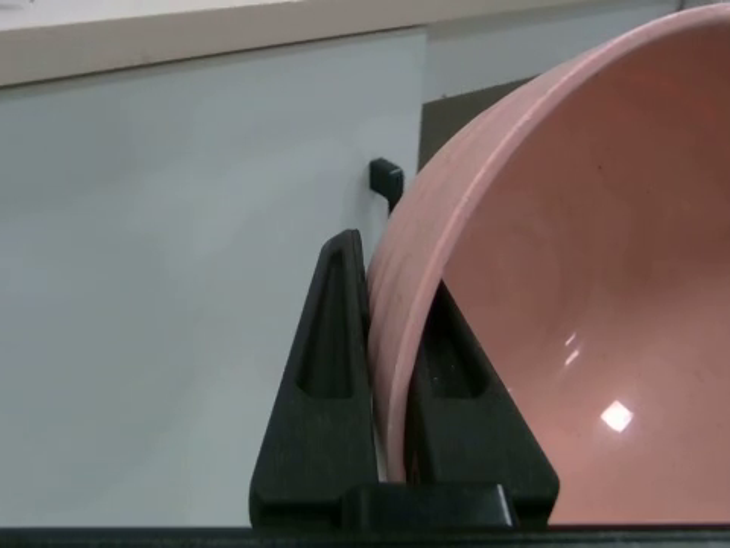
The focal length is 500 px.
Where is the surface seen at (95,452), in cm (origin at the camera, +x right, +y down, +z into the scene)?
(-15.2, 10.1, 26.8)

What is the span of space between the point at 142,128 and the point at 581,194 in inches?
6.87

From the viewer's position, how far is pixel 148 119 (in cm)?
20.9

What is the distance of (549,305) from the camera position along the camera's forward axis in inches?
6.18

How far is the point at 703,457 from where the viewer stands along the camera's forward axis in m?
0.15

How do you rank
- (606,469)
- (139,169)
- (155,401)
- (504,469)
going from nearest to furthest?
(504,469) < (606,469) < (139,169) < (155,401)

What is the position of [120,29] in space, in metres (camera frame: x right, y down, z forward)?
(-0.090, -0.090, 0.179)

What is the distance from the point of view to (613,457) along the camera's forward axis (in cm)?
15.4

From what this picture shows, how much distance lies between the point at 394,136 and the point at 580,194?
0.19 meters

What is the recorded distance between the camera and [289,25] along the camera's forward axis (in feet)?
0.72

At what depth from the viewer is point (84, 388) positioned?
24.7 cm

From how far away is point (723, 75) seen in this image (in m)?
0.11

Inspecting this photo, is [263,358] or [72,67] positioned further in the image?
[263,358]

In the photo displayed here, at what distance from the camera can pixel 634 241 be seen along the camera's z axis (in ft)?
0.50

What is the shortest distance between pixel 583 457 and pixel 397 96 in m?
0.22

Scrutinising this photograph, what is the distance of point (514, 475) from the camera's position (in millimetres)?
64

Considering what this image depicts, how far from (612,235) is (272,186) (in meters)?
0.17

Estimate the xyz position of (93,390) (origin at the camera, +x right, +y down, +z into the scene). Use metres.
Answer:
(-0.142, 0.061, 0.251)

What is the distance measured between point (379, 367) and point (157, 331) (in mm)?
214

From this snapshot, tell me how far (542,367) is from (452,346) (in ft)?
0.28

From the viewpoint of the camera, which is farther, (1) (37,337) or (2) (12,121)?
(1) (37,337)

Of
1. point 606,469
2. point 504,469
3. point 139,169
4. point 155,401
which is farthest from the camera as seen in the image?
point 155,401

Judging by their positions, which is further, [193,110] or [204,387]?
[204,387]
